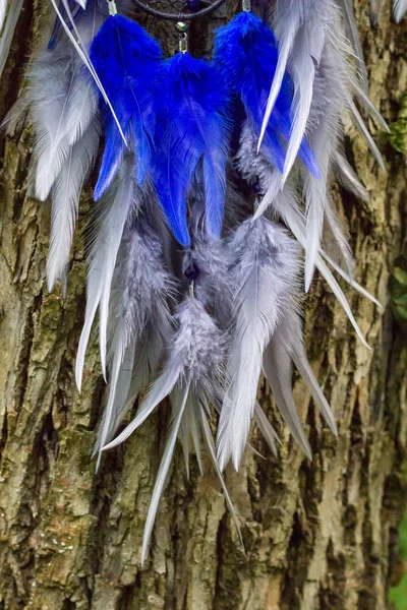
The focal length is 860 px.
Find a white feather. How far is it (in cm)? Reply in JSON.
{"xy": [252, 323], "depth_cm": 44.8}
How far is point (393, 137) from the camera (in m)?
0.517
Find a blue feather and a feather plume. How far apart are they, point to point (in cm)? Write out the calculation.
Blue feather: at (190, 142), depth: about 44.2 cm
Feather plume: at (183, 392), depth: about 46.3 cm
Gap across the image: about 13.1 cm
Depth gap = 46.3 - 44.2 = 2.1 cm
Distance = sqrt(gap across the image^2 + depth gap^2) = sqrt(13.1^2 + 2.1^2) = 13.3 cm
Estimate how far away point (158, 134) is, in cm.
44.5
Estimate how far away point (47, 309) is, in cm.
47.3
